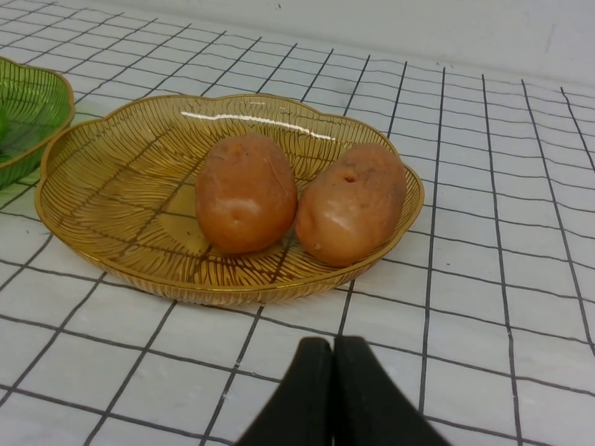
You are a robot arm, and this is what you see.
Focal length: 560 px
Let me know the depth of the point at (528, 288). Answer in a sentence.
I'd estimate 0.361 metres.
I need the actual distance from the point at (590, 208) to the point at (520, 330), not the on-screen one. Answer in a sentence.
The distance is about 0.175 metres.
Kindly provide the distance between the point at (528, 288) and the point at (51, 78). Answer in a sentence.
It's about 0.406 metres.
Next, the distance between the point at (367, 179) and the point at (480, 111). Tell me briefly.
Roughly 0.315 metres in a straight line.
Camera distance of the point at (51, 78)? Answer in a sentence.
It's roughly 0.478 metres from the lens.
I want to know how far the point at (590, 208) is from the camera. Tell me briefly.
Looks like 0.447 metres.
